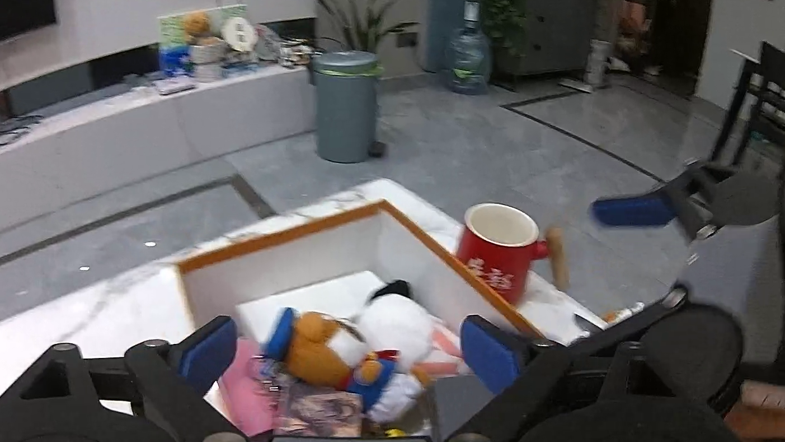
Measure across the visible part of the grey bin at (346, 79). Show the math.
Real size ~ 22.2 cm
Opposite edges: (316, 106), (377, 106)
Size in the image = 377 - 316 = 61 px
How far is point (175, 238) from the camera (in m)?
1.20
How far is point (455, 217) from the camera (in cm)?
128.1
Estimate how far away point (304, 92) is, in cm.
170.7
